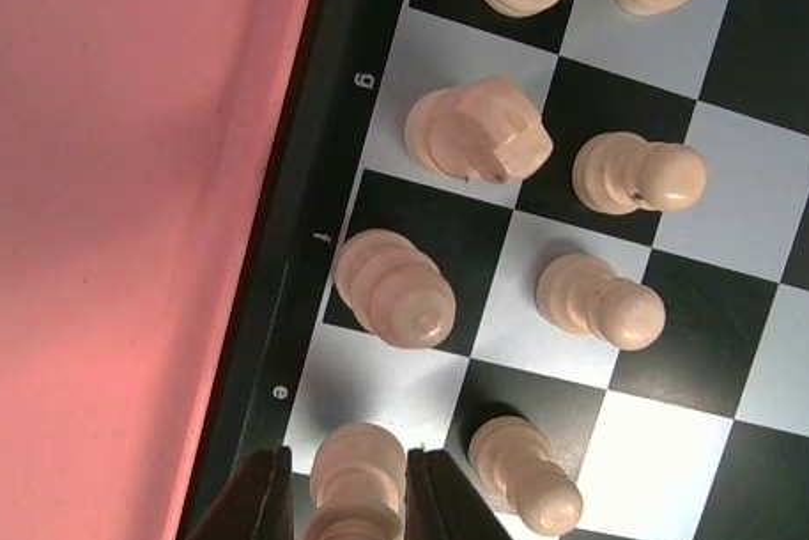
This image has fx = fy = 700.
* **the small cream pawn @ column 583, row 294 width across:** 1.2 centimeters
* **the board @ column 739, row 454 to the light square @ column 654, row 454 dist:** 2.1 centimeters
